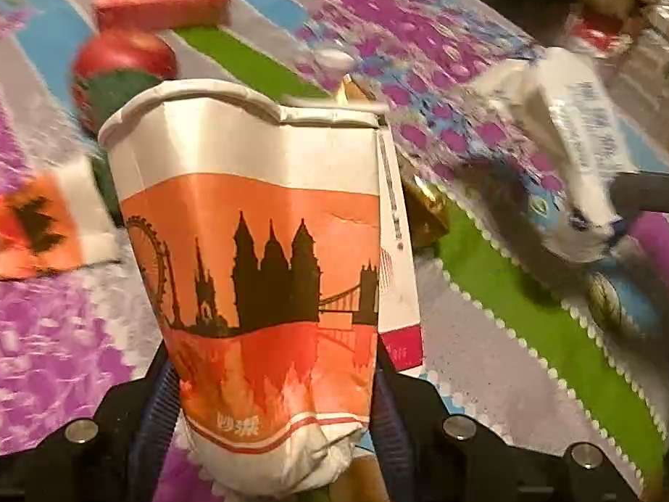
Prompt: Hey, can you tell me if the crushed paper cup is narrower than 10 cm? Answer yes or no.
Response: Yes

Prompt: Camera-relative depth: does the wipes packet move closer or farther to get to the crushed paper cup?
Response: Closer

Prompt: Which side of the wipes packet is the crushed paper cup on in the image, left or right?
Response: Left

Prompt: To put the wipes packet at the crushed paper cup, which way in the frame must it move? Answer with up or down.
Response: Down

